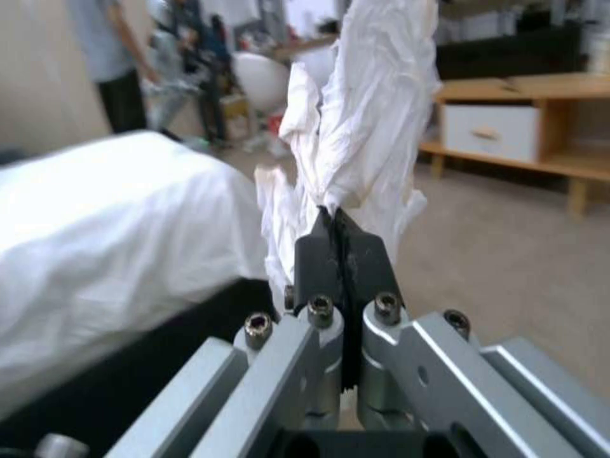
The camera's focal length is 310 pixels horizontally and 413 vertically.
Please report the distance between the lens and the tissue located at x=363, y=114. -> 14.6 centimeters
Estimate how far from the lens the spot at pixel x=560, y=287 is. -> 99.3 centimeters
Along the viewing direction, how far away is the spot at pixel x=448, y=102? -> 164.9 centimeters
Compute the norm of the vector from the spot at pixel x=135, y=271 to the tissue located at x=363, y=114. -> 64.5 centimeters
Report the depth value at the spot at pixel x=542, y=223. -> 126.9 centimeters
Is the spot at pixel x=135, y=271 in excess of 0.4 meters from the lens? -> yes
